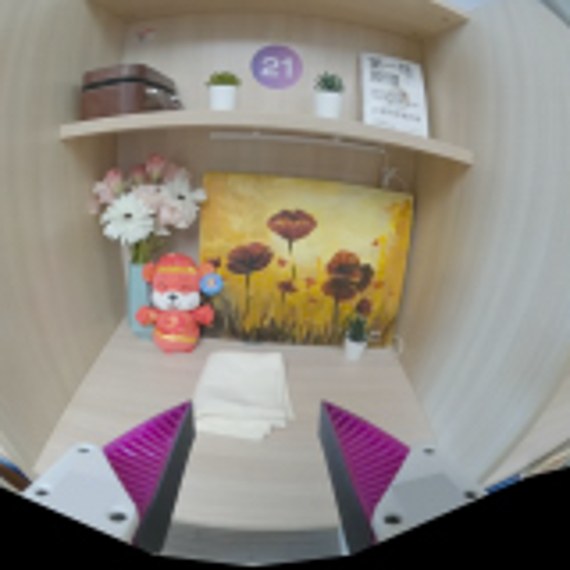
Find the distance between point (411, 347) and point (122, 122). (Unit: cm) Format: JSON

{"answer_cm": 74.3}

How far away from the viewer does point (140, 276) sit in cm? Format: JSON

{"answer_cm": 63.6}

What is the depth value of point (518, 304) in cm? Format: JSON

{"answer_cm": 35.3}

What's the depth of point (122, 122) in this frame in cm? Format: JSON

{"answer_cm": 39.3}

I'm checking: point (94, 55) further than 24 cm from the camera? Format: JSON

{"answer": true}

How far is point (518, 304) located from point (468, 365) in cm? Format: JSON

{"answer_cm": 15.7}

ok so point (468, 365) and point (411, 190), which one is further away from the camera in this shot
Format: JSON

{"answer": "point (411, 190)"}

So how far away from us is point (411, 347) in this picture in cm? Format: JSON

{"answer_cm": 68.8}

